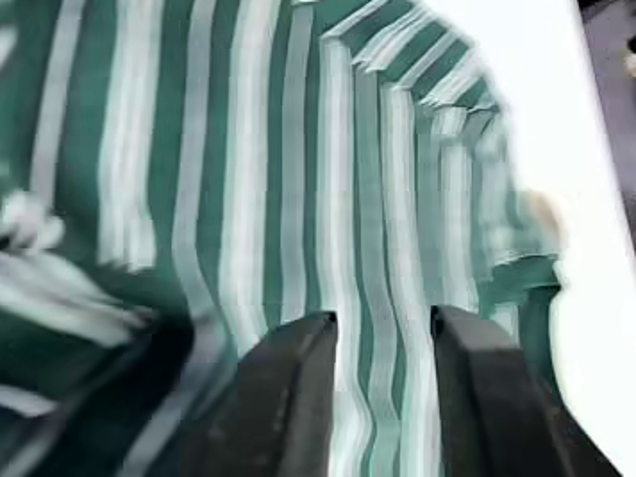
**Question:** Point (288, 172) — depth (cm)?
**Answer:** 18.2 cm.

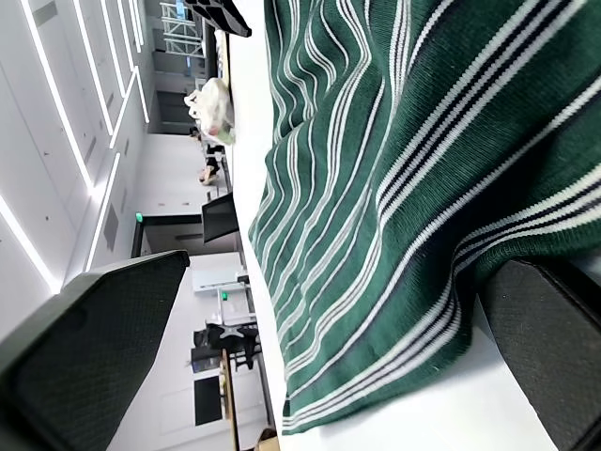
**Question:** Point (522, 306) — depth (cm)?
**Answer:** 6.8 cm.

